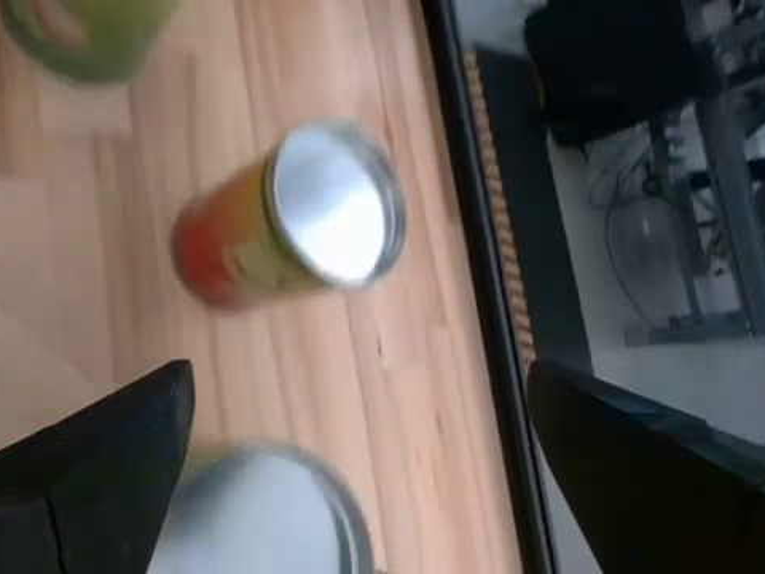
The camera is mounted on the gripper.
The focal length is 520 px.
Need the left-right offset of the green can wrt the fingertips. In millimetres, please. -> 110 mm left.
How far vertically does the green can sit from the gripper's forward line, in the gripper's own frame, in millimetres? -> 80 mm up.
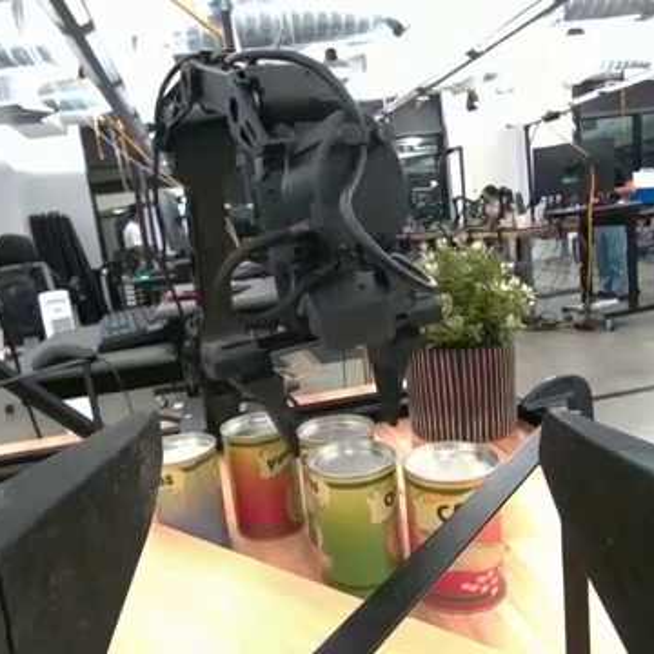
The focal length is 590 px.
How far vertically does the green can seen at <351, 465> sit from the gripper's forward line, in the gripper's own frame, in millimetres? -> 190 mm down.
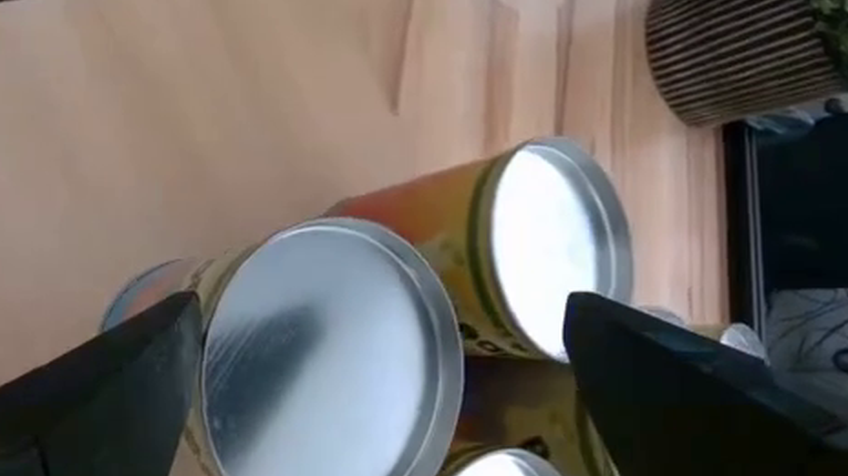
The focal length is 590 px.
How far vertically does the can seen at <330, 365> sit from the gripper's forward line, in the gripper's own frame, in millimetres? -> 20 mm down.
